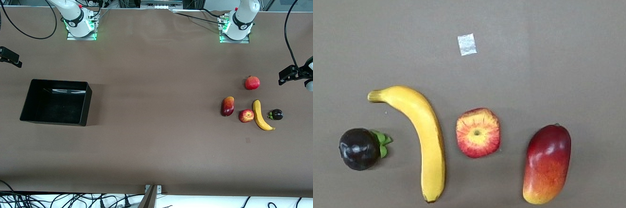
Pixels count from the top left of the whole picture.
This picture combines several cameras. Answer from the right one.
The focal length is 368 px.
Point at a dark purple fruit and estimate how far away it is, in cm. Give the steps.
Position in the image: (359, 148)
Opposite edges: (355, 128), (365, 169)
Apparent size = √((365 − 355)² + (169 − 128)²) = 42 px
Real size ≈ 6.0 cm
Distance from the camera = focal length × real size / apparent size = 368 × 6.0 / 42 = 52.6 cm
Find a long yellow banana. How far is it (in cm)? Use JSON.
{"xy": [427, 137], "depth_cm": 53.2}
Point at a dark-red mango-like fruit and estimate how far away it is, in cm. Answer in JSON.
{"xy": [548, 163], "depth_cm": 51.6}
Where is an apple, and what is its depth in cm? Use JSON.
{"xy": [477, 133], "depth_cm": 50.6}
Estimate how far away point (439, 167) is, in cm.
54.0
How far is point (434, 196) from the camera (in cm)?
55.1
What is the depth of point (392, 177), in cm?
57.8
